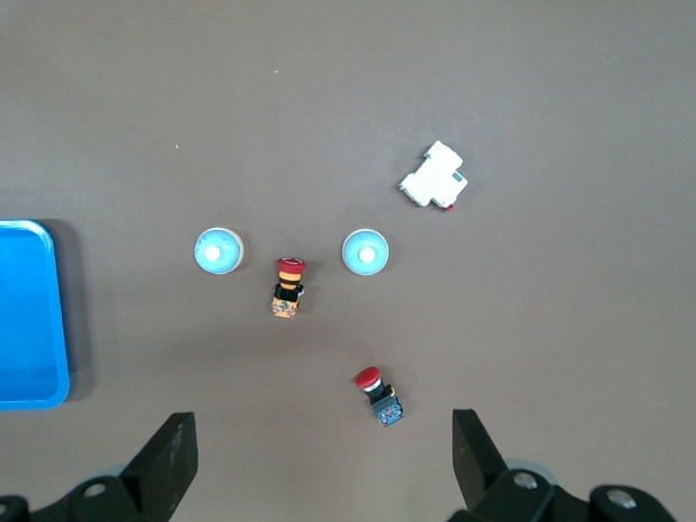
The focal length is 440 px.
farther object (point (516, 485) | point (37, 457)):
Point (37, 457).
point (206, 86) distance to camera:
22.8 inches.
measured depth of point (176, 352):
24.7 inches.
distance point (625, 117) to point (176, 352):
27.7 inches.
